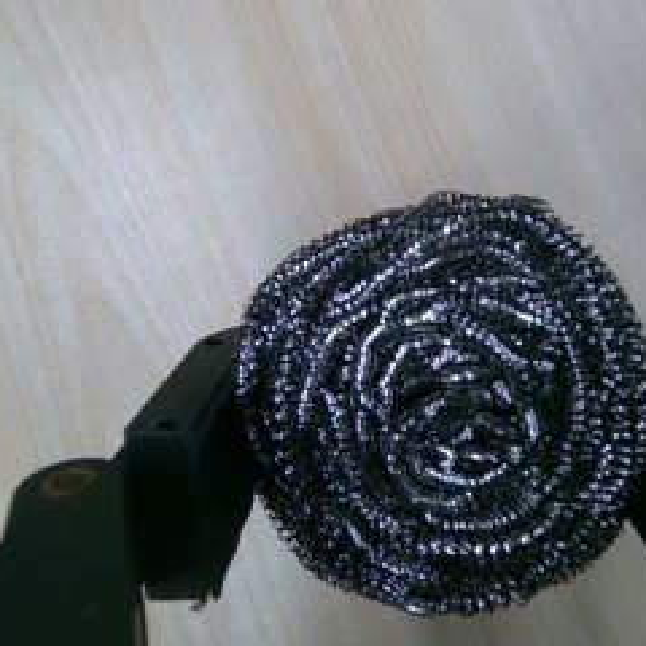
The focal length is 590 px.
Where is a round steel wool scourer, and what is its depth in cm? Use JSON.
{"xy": [448, 391], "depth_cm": 6.1}
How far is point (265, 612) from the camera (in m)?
0.132
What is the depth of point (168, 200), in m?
0.135
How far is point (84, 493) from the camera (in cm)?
6.2
